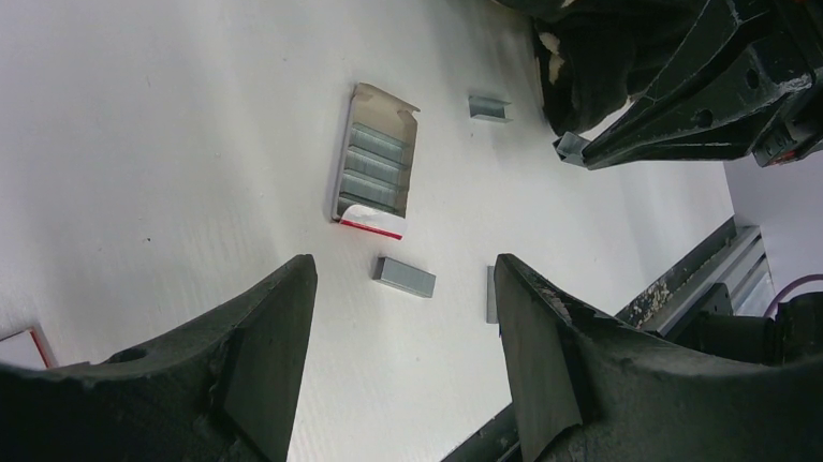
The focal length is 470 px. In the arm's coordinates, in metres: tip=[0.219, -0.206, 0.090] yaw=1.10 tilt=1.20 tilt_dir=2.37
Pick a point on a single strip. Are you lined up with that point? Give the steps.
Single strip: pixel (405, 277)
Going straight down, the gripper lands at: (294, 277)
Error right in the image ≈ 0.061 m
Error up in the image ≈ 0.002 m
Image right, in the arm's axes = (cos(yaw), sin(yaw)) = (cos(1.10), sin(1.10)) = (0.454, 0.891)
Image up, in the arm's axes = (-sin(yaw), cos(yaw)) = (-0.891, 0.454)
Move = error right * image right + error up * image up = 0.061 * (0.454, 0.891) + 0.002 * (-0.891, 0.454) = (0.026, 0.055) m
Target = tip + move = (0.219, -0.206) + (0.026, 0.055) = (0.245, -0.151) m
Distance to move = sqrt(0.026^2 + 0.055^2) = 0.061 m
Lined up (within 0.02 m)? 0.061 >= 0.02, so no
